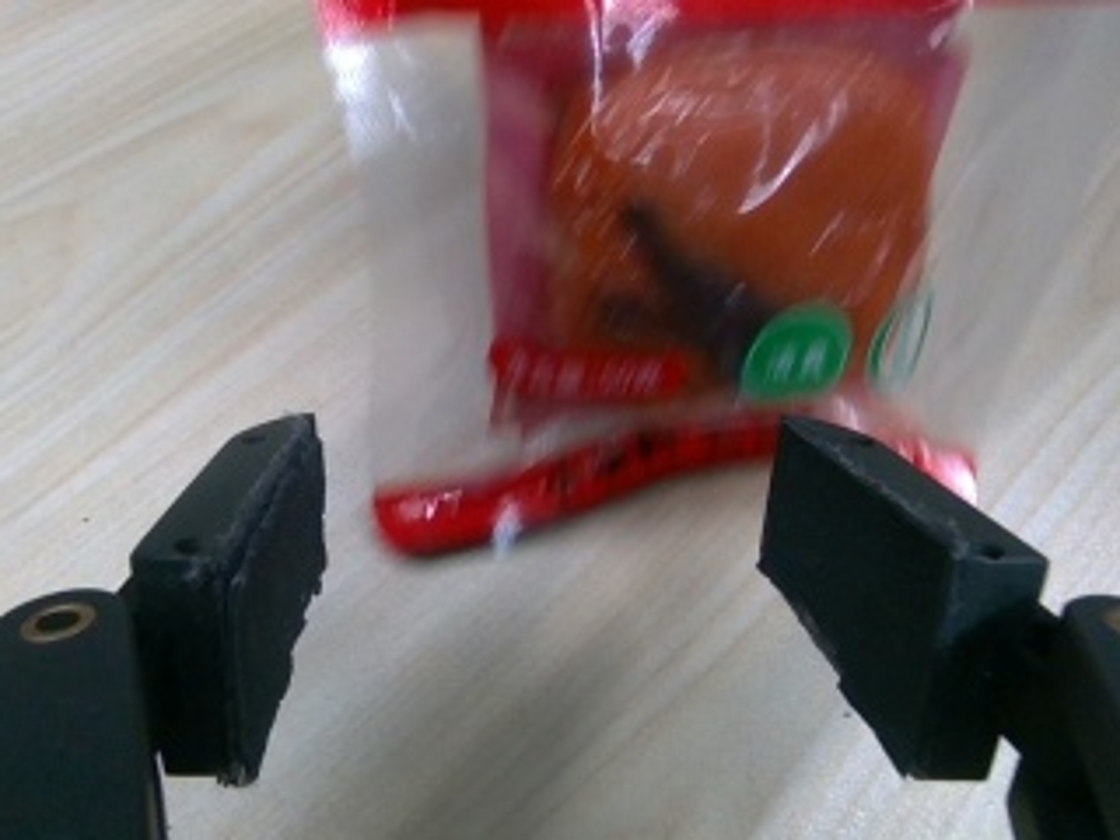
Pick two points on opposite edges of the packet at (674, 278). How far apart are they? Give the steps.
Real size ≈ 14.8 cm
Endpoints: (376, 278), (1041, 278)
Apparent size = 1041 - 376 = 665 px
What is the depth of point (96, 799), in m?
0.05
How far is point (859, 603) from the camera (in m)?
0.08
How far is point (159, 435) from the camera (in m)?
0.16
